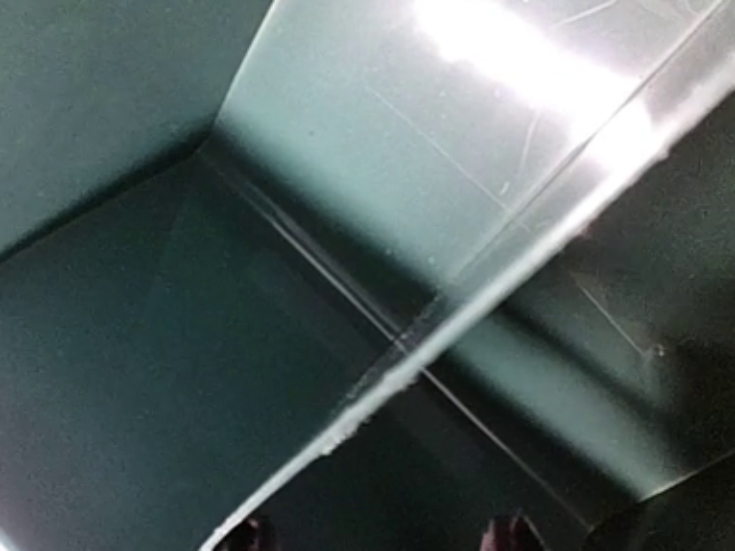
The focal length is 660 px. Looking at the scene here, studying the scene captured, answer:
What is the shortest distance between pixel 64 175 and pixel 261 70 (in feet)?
0.160

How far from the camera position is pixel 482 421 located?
143 millimetres

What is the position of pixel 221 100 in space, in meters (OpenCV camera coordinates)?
(-0.032, -0.039, 0.140)

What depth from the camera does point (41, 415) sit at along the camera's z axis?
0.322ft

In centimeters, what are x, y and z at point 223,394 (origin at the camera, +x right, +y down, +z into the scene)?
(-2.6, 2.2, 11.7)

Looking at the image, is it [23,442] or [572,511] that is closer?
[23,442]

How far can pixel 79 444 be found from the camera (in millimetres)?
99

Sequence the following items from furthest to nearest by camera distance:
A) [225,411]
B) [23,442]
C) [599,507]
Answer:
[599,507], [225,411], [23,442]

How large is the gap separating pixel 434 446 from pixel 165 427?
0.187 ft

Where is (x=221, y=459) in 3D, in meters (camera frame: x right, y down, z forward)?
(-0.026, 0.032, 0.110)

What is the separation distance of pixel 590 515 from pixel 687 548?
0.102ft

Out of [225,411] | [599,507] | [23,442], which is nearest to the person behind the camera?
[23,442]

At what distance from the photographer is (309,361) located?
0.130 meters

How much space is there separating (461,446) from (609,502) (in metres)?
0.038

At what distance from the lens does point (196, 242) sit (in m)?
0.132

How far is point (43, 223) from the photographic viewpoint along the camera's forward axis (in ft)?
0.369

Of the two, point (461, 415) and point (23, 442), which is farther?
point (461, 415)

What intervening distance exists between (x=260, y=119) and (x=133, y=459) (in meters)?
0.076

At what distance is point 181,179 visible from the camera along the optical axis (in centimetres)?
13.9

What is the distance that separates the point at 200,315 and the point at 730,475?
0.371 feet

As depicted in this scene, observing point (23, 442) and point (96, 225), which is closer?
point (23, 442)

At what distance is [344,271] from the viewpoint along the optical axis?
14.4cm

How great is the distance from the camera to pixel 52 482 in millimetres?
93
